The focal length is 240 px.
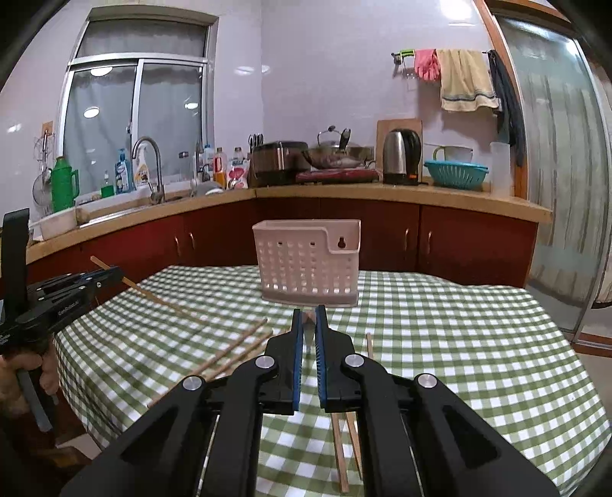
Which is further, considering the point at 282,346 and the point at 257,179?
the point at 257,179

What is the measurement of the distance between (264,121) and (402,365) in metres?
1.862

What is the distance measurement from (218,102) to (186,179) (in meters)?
0.594

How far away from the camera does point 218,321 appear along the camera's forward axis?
0.381 meters

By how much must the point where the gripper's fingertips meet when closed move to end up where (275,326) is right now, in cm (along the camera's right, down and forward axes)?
(-5.3, 7.4, 23.8)

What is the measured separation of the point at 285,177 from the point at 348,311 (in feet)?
2.875

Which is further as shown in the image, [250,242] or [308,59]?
[308,59]

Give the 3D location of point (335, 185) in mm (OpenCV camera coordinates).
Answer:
(107, -275, 861)

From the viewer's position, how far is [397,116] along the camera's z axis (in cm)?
101.4

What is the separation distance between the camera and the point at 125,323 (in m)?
0.353

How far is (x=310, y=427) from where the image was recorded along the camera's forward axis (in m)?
0.189

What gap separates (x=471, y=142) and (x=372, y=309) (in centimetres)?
102.3

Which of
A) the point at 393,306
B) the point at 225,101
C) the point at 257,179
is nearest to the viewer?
the point at 393,306

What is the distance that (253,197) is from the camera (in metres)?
1.014

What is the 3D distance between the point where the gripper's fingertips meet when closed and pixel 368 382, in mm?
69

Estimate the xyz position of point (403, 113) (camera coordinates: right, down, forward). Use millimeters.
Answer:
(504, -757, 988)

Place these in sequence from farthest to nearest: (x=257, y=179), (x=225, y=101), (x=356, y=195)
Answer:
(x=225, y=101), (x=257, y=179), (x=356, y=195)

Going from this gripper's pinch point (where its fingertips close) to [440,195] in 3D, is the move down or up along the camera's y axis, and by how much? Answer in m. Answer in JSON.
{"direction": "up", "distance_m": 0.204}

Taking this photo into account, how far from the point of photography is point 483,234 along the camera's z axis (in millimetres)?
507

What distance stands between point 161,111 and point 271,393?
5.941ft

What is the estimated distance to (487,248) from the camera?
1.671ft

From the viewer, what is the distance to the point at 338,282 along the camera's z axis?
15.51 inches

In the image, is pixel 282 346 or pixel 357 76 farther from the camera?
pixel 357 76

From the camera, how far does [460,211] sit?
1.746ft

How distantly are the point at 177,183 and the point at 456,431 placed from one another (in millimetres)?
1513

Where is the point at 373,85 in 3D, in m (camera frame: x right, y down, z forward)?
(0.370, -0.969, 1.018)

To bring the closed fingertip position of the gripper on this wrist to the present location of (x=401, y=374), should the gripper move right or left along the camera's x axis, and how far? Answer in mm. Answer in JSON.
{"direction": "right", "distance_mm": 114}
